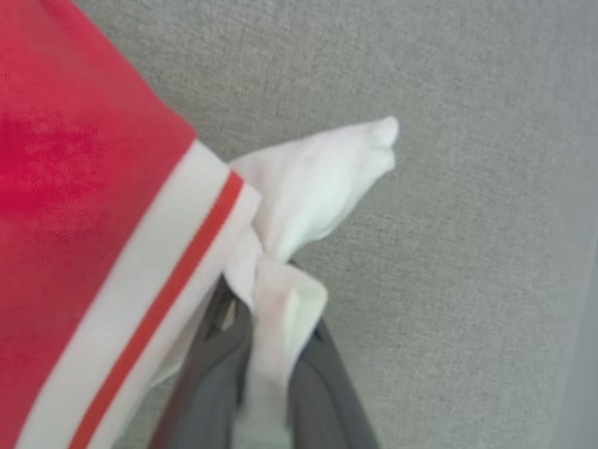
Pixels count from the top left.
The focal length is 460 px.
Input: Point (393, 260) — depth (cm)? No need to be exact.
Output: 21 cm.
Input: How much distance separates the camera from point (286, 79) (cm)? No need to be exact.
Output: 18 cm.
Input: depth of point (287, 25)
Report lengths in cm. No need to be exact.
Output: 18 cm.
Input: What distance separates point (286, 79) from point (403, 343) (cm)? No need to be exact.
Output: 13 cm.
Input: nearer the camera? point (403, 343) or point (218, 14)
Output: Point (218, 14).
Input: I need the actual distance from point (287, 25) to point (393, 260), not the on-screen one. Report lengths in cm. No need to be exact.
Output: 11 cm.
